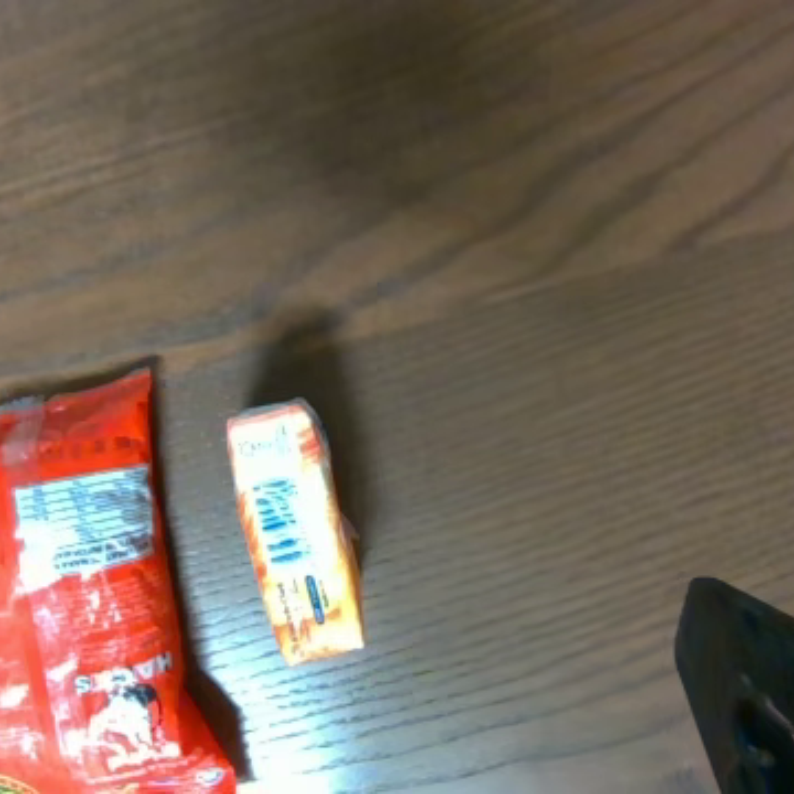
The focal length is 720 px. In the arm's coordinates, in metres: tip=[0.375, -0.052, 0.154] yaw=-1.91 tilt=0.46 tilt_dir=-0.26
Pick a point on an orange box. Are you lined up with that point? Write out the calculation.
Orange box: at (290, 514)
Spot straight below the gripper: (315, 526)
Offset right in the picture ≈ -0.008 m
Offset up in the picture ≈ 0.004 m
Picture right, in the arm's axes = (cos(yaw), sin(yaw)) = (cos(-1.91), sin(-1.91)) = (-0.333, -0.943)
Picture up, in the arm's axes = (-sin(yaw), cos(yaw)) = (0.943, -0.333)
Move = offset right × picture right + offset up × picture up = -0.008 × (-0.333, -0.943) + 0.004 × (0.943, -0.333) = (0.006, 0.006) m
Goal = tip + move = (0.375, -0.052) + (0.006, 0.006) = (0.381, -0.046) m
Distance to move = √(0.006² + 0.006²) = 0.008 m
Lined up (within 0.02 m)? 0.008 < 0.02, so yes
